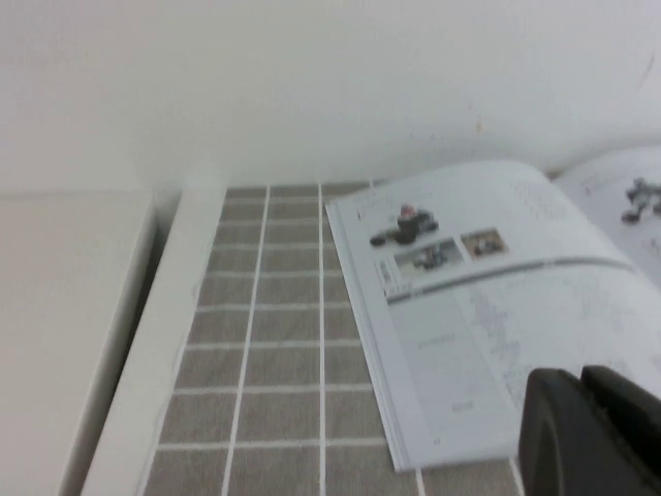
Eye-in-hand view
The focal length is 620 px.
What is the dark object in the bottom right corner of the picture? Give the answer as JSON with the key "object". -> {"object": "robot gripper"}
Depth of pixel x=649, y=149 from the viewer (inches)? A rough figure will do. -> 22
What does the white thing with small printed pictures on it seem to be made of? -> It seems to be made of paper.
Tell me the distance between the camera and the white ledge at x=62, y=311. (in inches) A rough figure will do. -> 18
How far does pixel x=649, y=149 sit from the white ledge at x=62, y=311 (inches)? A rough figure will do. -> 20
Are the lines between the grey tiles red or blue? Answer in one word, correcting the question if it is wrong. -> White
